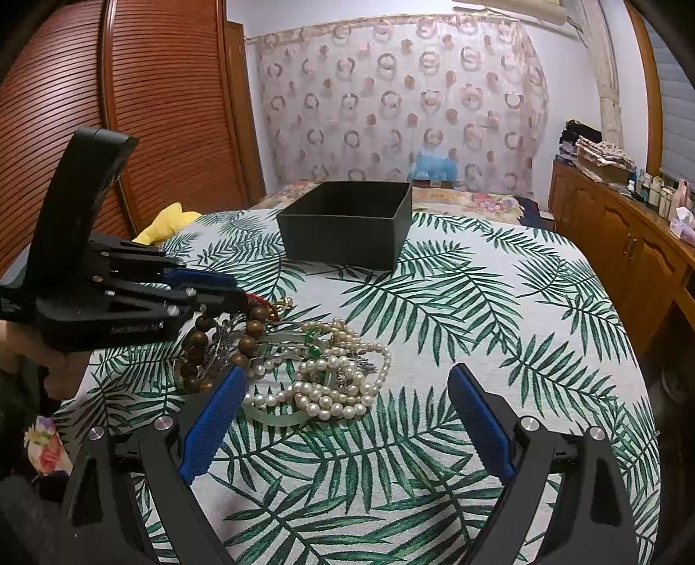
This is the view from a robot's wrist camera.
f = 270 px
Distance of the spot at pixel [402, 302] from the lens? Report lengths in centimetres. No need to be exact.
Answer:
23 centimetres
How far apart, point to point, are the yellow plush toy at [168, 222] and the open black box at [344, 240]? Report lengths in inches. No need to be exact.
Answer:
27 inches
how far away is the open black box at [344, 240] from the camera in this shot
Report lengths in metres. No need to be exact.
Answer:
0.27 metres
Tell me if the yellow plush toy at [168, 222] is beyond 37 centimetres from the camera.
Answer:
yep
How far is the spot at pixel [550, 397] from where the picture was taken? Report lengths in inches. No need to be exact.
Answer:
5 inches
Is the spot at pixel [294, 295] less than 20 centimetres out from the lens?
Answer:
nope
